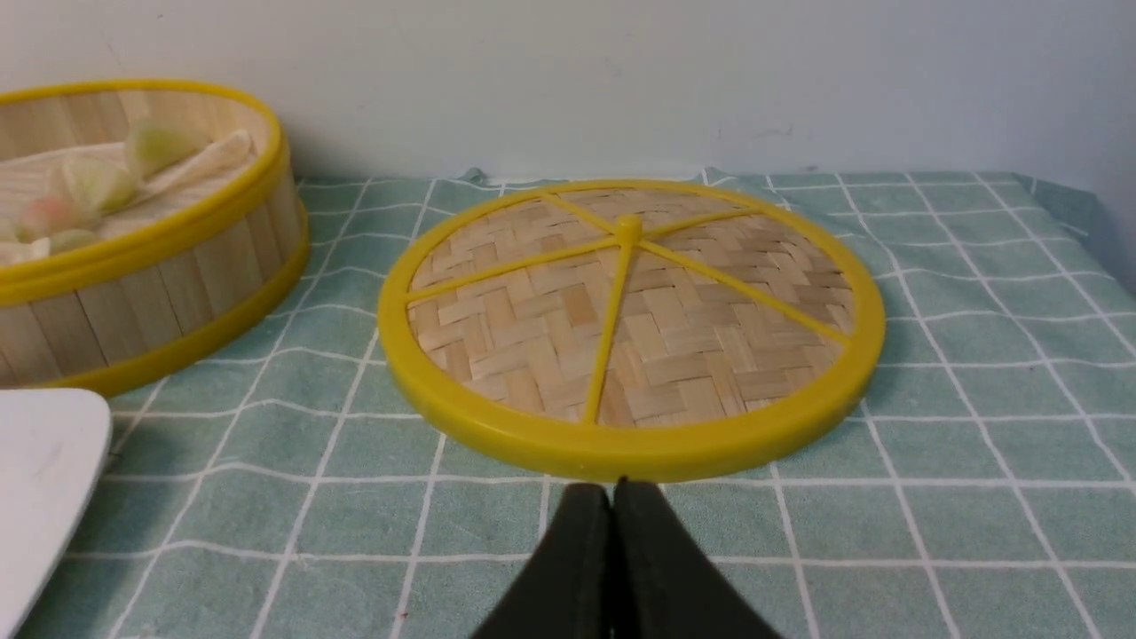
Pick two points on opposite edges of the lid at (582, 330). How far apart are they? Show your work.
Actual size ≈ 22.3 cm
Edges: (381, 330), (882, 330)
Size in the image = 882 - 381 = 501 px
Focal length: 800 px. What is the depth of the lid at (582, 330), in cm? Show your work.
Depth = focal length * actual size / size in the image = 800 * 22.3 / 501 = 35.6 cm
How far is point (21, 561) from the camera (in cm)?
27.4
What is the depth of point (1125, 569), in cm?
27.5
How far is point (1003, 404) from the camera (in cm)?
34.1
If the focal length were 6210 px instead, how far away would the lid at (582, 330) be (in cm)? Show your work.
Depth = focal length * actual size / size in the image = 6210 * 22.3 / 501 = 276.4 cm
